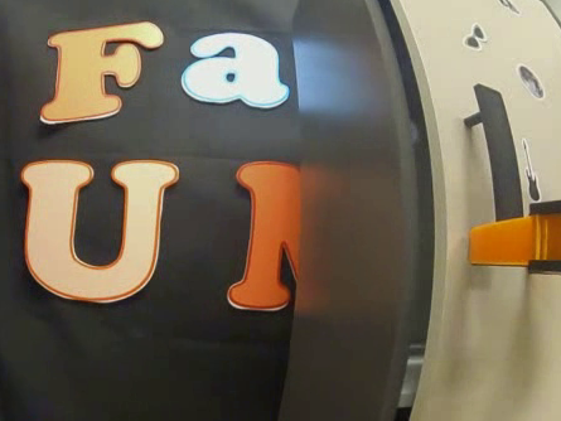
**Question:** Is the cabinet seen at column 352, row 237 nearer the camera than the spot at column 380, row 106, or is it the reverse?
**Answer:** spot at column 380, row 106

**Question:** I'm wondering how far the cabinet seen at column 352, row 237 is from the spot at column 257, row 344. Measure in mm.
**Answer:** 365

**Question:** Going by depth from the camera, is the spot at column 280, row 175 the nearer one relative to the spot at column 156, row 6?
**Answer:** Yep

**Question:** which of the spot at column 439, row 300 and the spot at column 257, row 269 does the camera see from farther away
**Answer:** spot at column 257, row 269

**Question:** What's the range from the camera to the spot at column 228, row 203 (mm)?
**Answer:** 746

